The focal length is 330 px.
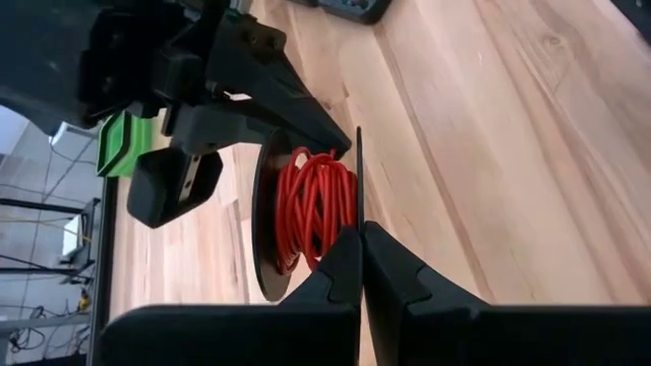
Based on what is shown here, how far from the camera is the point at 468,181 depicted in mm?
236

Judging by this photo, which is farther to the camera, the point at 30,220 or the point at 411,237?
the point at 30,220

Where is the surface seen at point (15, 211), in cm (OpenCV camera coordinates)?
(-247.8, 20.4, 258.5)

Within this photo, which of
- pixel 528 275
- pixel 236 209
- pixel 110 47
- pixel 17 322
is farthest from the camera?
pixel 17 322

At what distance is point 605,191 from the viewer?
7.33 inches

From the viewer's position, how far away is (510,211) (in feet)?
0.704

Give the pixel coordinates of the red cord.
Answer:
(309,220)

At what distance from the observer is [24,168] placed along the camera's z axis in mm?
3795

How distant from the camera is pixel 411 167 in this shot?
266 mm

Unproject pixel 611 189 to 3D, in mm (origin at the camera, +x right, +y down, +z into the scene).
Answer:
(161, 2, 185)

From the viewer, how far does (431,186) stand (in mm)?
252

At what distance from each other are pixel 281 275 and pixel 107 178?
0.684 metres

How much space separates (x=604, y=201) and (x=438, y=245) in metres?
0.100

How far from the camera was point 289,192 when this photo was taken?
0.406 ft

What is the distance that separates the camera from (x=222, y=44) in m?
0.161

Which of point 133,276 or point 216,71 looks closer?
point 216,71

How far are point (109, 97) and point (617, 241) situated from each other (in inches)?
10.49

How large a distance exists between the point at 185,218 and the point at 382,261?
45.3cm
